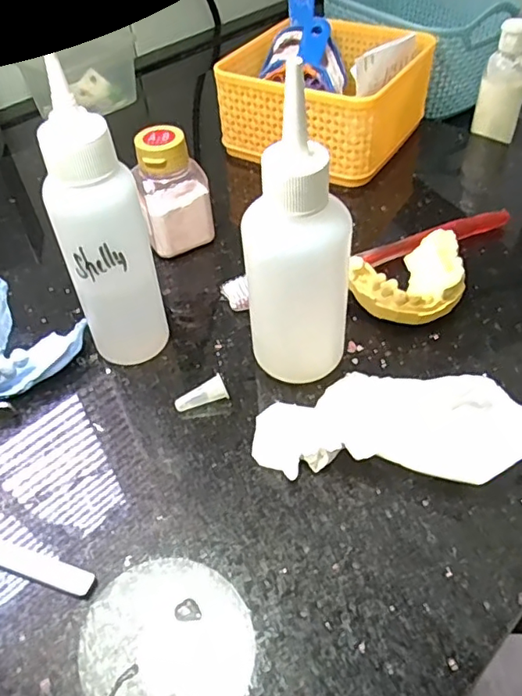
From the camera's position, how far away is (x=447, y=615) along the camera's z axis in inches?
8.09

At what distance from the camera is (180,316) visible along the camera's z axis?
32.1 centimetres

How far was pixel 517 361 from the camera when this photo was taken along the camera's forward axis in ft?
0.94

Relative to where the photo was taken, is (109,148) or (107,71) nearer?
(109,148)

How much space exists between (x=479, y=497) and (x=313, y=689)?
4.00 inches

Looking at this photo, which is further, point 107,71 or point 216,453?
point 107,71

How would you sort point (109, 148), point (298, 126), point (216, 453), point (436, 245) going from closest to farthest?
point (298, 126) → point (109, 148) → point (216, 453) → point (436, 245)

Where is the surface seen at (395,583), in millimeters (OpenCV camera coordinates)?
(52, 91, 214)

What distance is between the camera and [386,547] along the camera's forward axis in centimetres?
22.4

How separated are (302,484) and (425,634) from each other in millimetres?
74

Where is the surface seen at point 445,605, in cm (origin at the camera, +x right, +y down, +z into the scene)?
(6.9, 9.6, 20.8)

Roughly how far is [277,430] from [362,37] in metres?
0.35

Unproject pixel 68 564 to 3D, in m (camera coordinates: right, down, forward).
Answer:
(-0.077, 0.087, 0.224)

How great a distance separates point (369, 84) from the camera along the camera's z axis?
1.302ft

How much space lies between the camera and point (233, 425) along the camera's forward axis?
0.879ft

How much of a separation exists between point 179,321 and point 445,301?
146 mm

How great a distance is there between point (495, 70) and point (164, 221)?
278mm

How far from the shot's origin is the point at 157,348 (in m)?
0.30

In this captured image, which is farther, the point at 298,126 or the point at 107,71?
the point at 107,71

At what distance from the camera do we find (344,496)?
0.24m

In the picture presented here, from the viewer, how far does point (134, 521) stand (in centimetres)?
23.8

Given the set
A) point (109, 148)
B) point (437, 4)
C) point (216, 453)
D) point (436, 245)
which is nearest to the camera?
point (109, 148)

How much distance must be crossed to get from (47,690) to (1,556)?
5.6 cm
